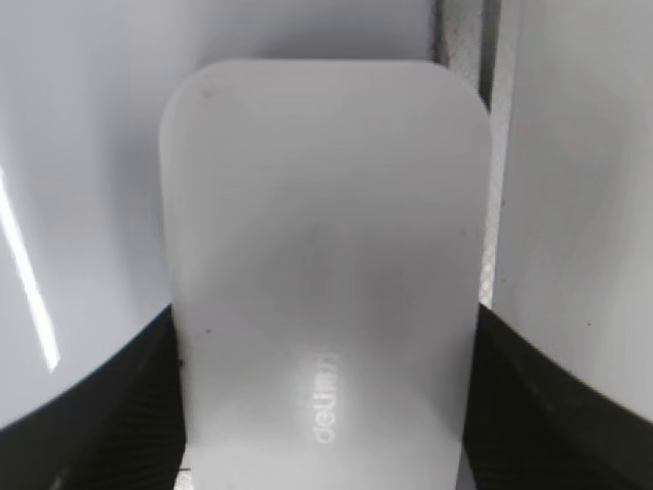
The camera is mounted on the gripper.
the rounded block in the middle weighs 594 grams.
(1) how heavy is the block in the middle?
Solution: it weighs 594 grams.
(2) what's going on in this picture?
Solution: a pale rounded block with raised lettering is between two dark gripper fingers, with light-coloured surfaces behind it.
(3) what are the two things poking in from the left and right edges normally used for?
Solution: gripping and holding objects
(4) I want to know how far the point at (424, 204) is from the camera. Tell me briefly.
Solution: The distance from the camera to the point at (424, 204) is 92mm.
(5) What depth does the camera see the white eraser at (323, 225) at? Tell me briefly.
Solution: From the viewpoint of this photo, the white eraser at (323, 225) is 92mm away.
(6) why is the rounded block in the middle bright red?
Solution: it isn't red, it's a light grey or white.
